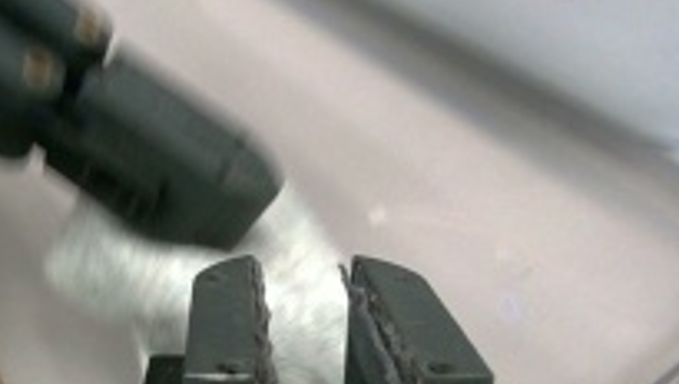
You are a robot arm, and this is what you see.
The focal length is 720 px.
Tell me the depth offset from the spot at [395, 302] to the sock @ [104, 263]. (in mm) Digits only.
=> 49
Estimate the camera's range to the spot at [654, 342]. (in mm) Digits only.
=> 163
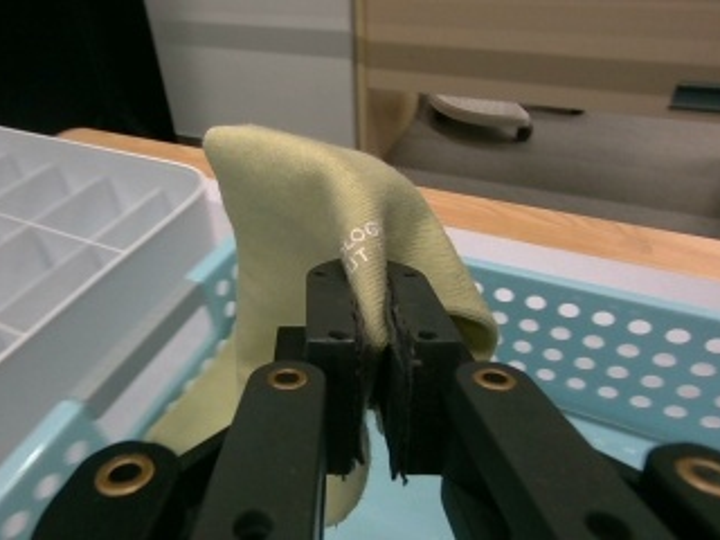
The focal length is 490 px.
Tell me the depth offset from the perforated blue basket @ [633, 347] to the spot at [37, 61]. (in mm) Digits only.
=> 1025
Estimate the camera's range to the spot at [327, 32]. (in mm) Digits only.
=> 1386
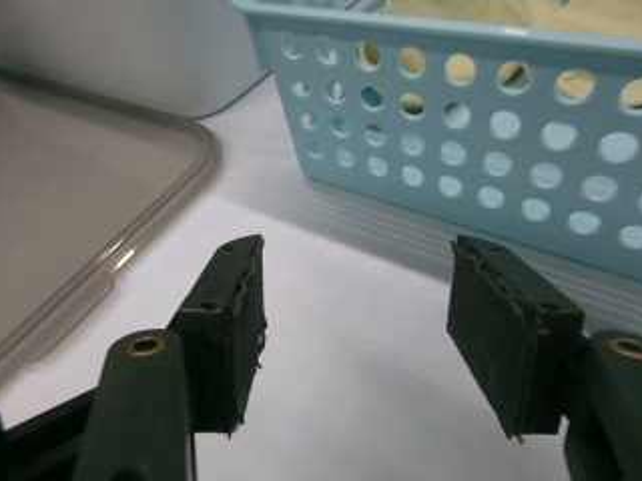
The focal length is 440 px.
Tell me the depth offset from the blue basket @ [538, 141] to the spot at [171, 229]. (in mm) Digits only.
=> 72
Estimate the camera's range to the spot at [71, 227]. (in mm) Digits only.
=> 209
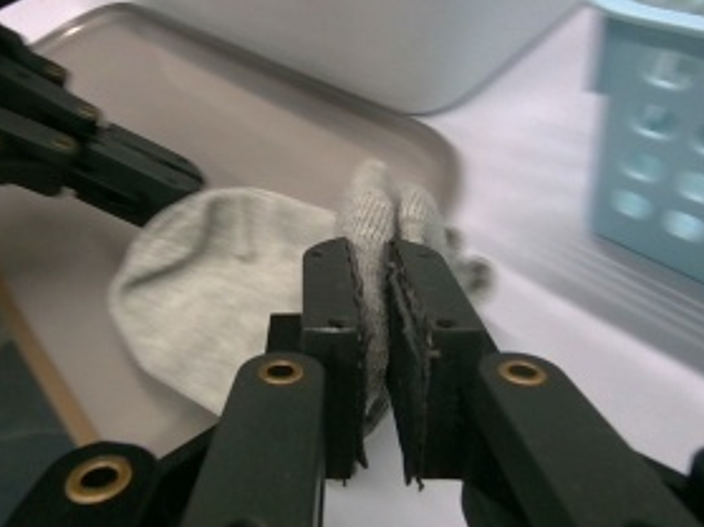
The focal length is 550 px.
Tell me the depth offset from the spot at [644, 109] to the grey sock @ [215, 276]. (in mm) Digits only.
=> 45
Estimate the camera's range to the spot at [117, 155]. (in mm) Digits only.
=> 176
